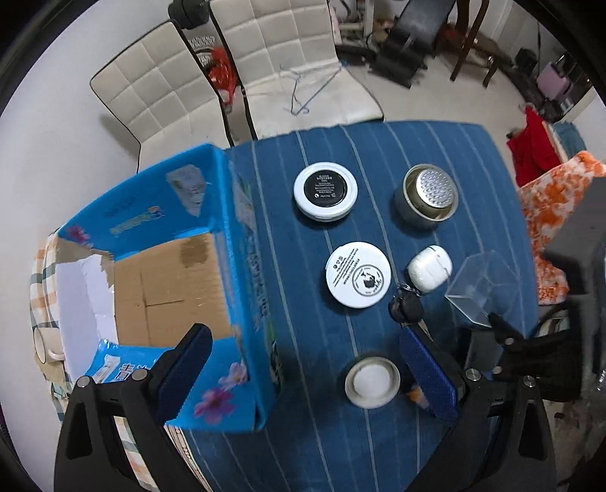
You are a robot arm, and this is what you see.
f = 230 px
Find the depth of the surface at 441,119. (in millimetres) 1016mm
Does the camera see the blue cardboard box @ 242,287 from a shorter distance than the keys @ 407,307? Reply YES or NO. YES
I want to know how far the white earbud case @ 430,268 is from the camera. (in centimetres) 22.8cm
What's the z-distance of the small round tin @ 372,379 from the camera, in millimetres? 219mm
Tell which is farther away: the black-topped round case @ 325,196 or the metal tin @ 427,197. the black-topped round case
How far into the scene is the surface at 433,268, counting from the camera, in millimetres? 228mm
